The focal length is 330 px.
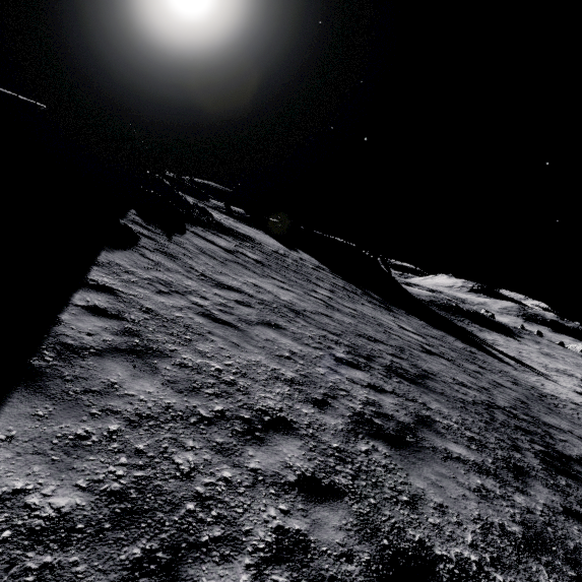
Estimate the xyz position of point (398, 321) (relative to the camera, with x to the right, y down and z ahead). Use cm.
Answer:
(654, 186, 1950)

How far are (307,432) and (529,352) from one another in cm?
4771

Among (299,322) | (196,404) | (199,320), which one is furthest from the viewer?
(299,322)

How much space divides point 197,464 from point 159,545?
867mm

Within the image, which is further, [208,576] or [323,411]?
[323,411]

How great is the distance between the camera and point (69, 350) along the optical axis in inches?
164

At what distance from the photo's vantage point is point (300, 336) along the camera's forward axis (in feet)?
28.3

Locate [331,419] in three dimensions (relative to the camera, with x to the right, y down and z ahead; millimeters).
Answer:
(677, 2128, 5373)

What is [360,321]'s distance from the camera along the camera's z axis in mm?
14105

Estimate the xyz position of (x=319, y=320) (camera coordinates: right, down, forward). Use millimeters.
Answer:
(988, 1017, 11118)

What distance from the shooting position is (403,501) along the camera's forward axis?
4.26 m

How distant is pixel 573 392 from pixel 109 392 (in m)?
30.9

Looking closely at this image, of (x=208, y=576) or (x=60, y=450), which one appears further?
(x=60, y=450)

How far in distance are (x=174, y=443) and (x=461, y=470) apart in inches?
198

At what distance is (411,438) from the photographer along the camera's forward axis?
6.02 metres

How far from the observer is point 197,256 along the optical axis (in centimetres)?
1149

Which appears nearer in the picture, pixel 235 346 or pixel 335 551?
pixel 335 551

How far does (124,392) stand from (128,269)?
4.46 m

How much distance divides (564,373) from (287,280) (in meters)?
34.9

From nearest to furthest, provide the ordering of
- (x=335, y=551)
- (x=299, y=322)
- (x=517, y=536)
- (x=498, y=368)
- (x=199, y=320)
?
(x=335, y=551) < (x=517, y=536) < (x=199, y=320) < (x=299, y=322) < (x=498, y=368)

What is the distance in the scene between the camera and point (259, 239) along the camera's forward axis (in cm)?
2774

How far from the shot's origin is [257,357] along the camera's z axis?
636 centimetres

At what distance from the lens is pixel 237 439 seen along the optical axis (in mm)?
3992
